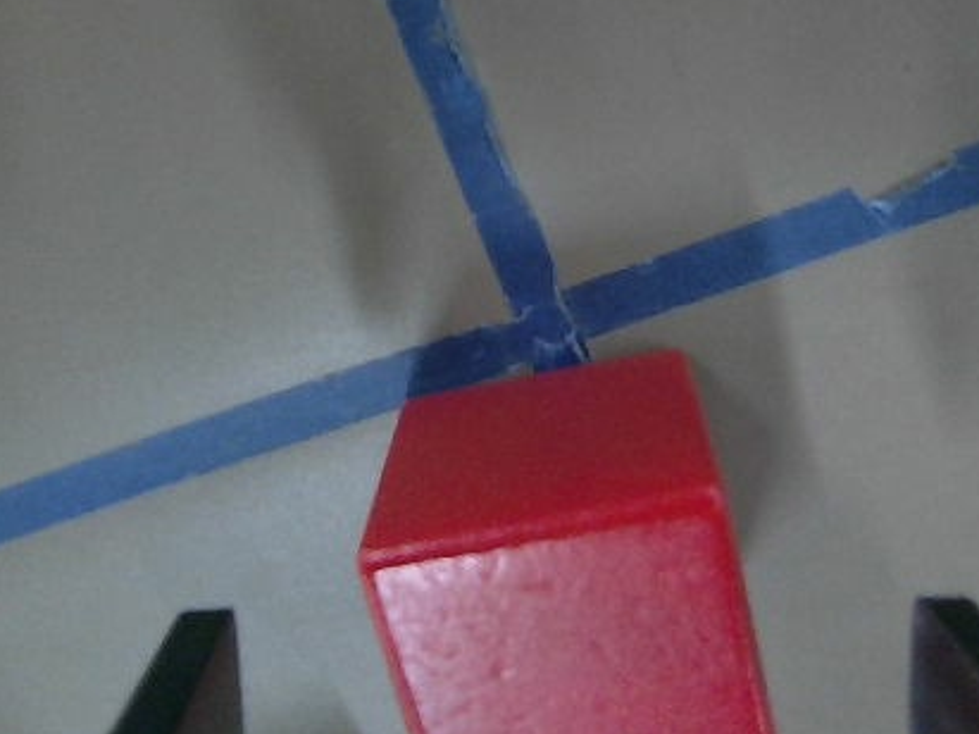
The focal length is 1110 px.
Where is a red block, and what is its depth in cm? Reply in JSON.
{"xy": [553, 563], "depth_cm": 14.6}
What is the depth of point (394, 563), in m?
0.15
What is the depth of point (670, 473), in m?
0.15
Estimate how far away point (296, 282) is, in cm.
18.8
